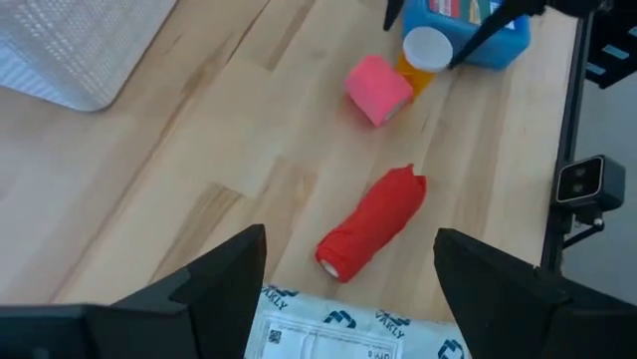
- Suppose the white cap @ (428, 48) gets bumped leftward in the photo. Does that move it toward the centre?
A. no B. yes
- B
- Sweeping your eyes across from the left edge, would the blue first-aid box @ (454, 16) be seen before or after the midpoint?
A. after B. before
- A
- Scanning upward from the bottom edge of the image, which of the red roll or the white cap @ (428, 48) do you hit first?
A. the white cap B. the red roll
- B
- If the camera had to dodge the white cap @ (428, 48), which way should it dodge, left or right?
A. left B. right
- A
